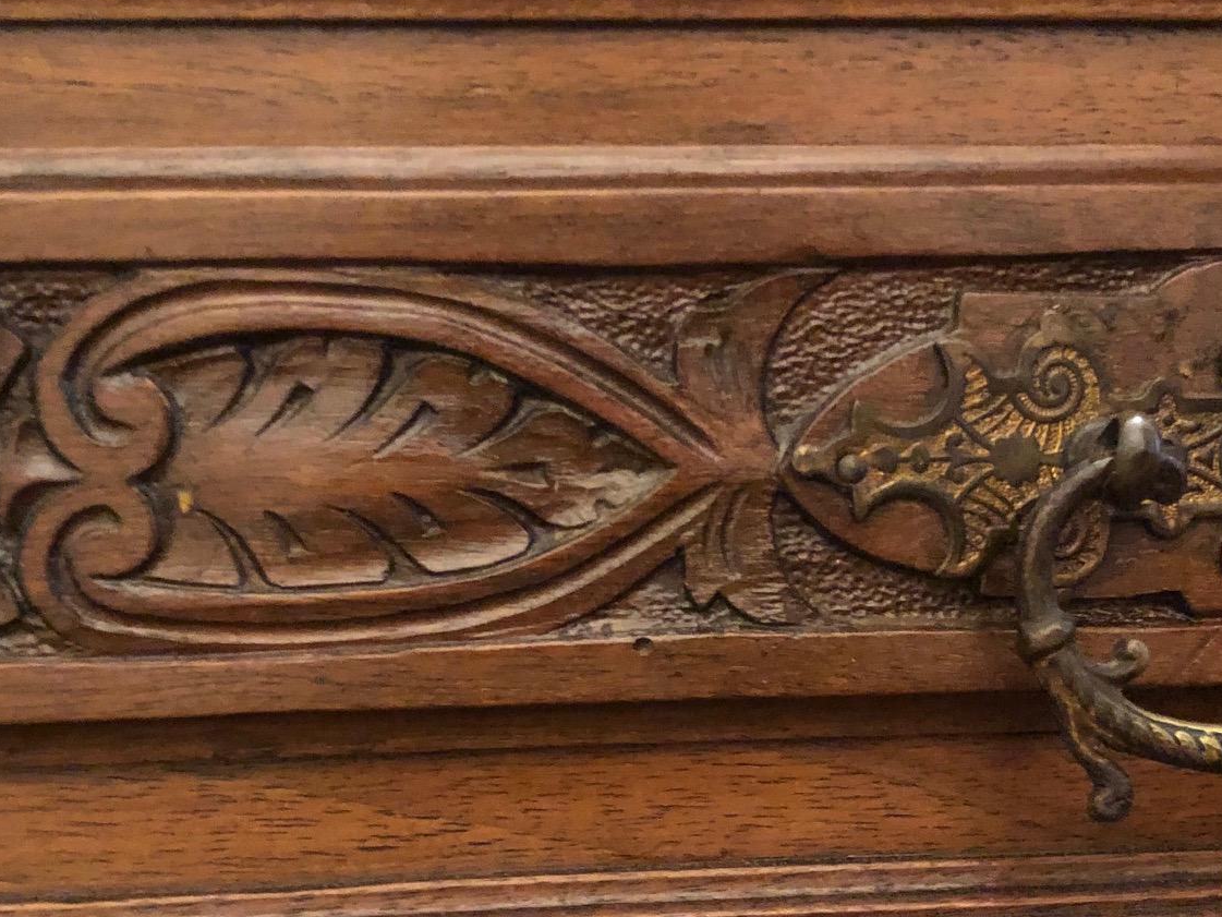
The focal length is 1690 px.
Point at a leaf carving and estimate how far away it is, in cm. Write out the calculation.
Location: (376, 466)
Opposite edges: (169, 466), (666, 470)
Apparent size = sqrt((666 - 169)^2 + (470 - 466)^2) = 497 px
True size: about 7.0 cm
Distance = focal length * true size / apparent size = 1690 * 7.0 / 497 = 23.8 cm
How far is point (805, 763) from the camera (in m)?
0.254
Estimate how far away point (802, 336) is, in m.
0.244
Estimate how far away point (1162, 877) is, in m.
0.258
